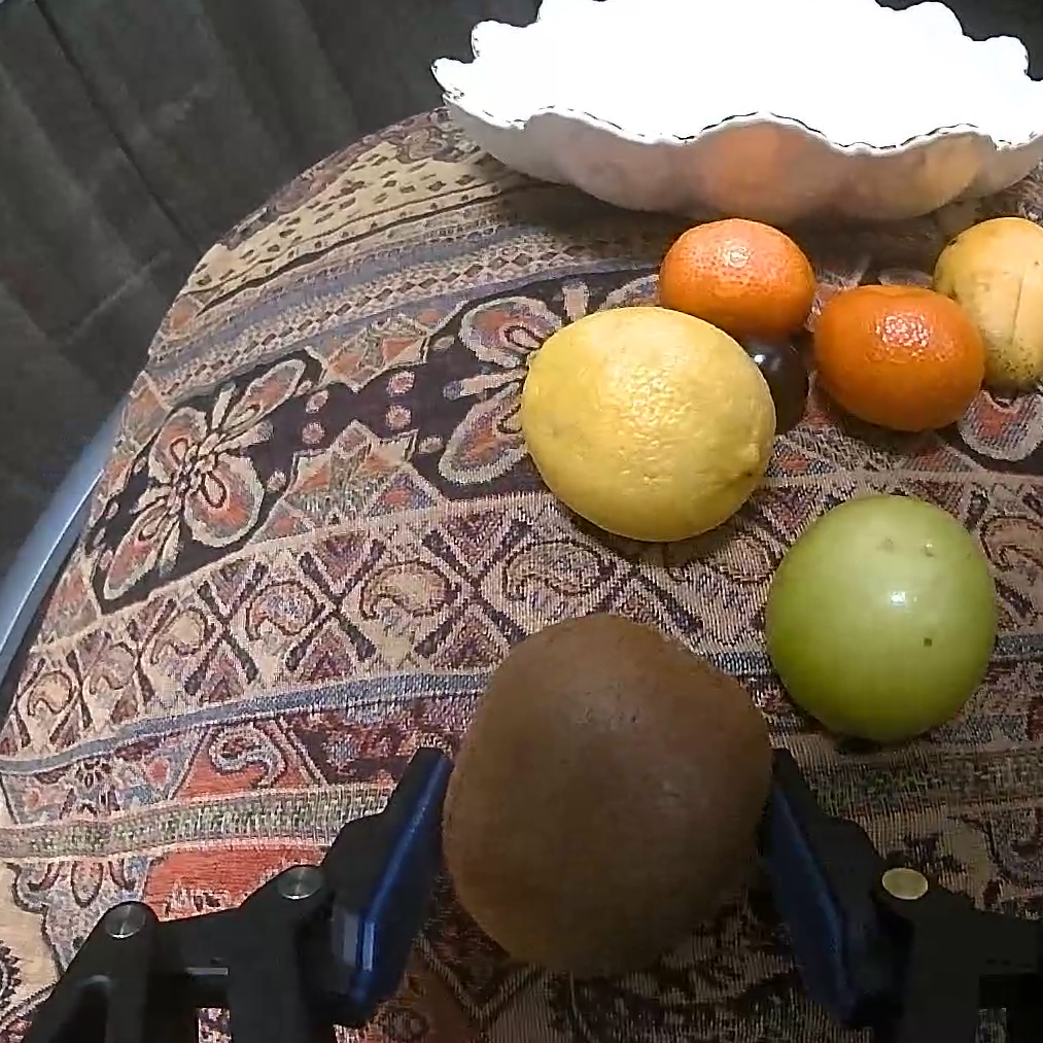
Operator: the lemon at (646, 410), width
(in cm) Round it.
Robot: Something like 6 cm.
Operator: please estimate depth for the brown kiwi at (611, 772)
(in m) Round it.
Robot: It's roughly 0.09 m from the lens.
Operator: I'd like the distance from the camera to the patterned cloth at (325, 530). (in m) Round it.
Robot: Roughly 0.18 m from the viewpoint.
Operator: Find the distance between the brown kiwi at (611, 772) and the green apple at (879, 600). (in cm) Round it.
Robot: Looks like 5 cm.
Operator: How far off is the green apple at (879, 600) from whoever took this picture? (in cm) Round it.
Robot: Somewhere near 10 cm.
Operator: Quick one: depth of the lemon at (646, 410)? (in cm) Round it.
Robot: I'd estimate 12 cm.
